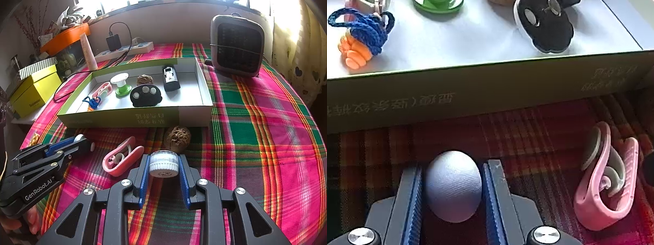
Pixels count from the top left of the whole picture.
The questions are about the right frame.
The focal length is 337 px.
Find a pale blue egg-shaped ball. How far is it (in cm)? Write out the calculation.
Location: (453, 187)
Endpoints: (446, 152), (460, 222)
Size in pixels = √((460 - 446)² + (222 - 152)²) = 71 px
Real size ≈ 2.5 cm
Distance from the camera = focal length × real size / size in pixels = 337 × 2.5 / 71 = 11.9 cm
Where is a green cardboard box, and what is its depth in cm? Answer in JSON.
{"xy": [452, 97], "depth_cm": 13.8}
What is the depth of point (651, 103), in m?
0.158
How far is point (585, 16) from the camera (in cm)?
22.9
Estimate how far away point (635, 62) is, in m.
0.161
